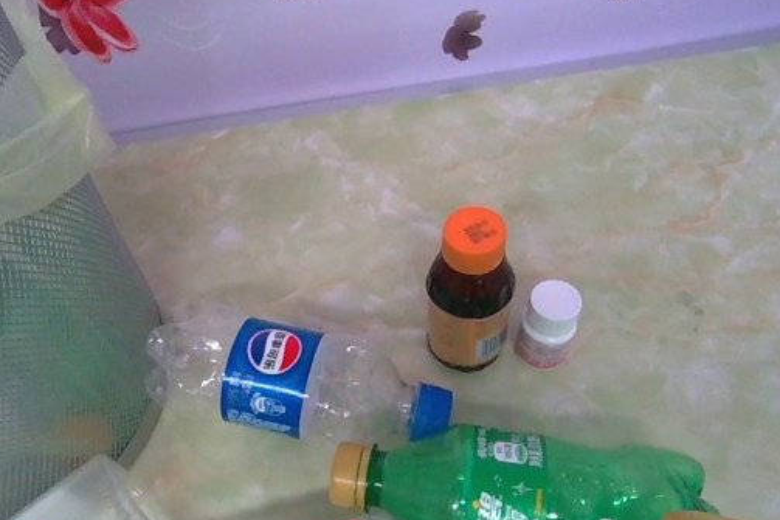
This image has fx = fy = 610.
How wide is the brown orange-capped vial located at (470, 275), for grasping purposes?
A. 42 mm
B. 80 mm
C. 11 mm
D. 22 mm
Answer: A
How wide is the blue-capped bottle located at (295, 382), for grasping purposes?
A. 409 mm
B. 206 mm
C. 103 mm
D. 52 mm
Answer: D
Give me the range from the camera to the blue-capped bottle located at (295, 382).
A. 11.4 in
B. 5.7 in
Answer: A
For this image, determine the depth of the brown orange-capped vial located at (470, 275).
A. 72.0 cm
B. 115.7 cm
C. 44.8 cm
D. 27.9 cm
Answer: D
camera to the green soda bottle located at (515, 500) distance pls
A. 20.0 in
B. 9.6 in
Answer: B
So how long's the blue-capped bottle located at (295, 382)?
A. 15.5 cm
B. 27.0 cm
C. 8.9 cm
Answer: A
